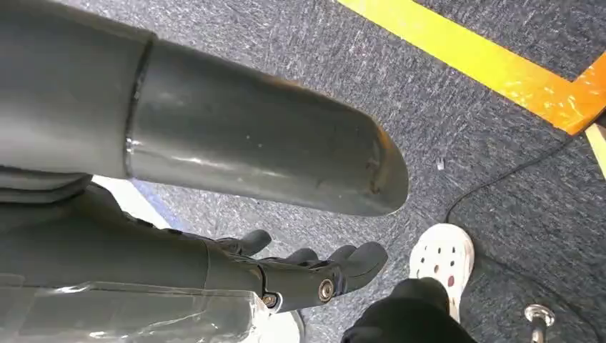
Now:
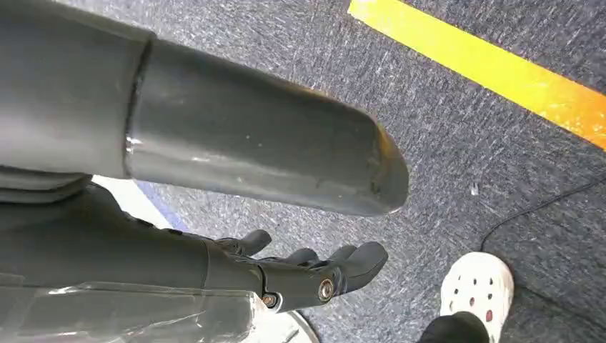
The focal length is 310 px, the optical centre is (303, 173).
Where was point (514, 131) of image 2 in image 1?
[476, 108]
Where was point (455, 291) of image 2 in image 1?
[422, 259]
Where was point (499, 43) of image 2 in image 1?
[463, 22]
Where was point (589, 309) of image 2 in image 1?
[538, 271]
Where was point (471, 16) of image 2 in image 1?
out of view
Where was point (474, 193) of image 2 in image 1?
[440, 168]
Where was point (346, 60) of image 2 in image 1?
[321, 38]
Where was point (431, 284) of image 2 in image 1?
[401, 255]
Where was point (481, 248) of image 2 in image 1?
[446, 219]
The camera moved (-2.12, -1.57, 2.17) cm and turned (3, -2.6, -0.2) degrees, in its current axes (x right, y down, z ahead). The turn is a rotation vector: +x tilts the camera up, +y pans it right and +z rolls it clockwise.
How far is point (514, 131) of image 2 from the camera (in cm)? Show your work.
In image 1: (476, 108)
Lens distortion: small
Without the rotation = (476, 108) rotated by (-3, 2.6, 0.2) degrees = (493, 124)
Disparity in x = 493 − 514 = -21 px
Pixels from centre = 493 − 303 = 190 px
Depth = (focal length × move right − pixels from centre × move ahead) ÷ disparity = (310 × (-2.12) − 190 × 2.17) ÷ (-21) = (-657.2 − 412.3) ÷ (-21) = -1069.5 ÷ (-21) = 50.9 cm
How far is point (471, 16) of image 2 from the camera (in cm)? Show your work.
In image 1: out of view, so can't triangulate
Depth ≈ 49.4 cm
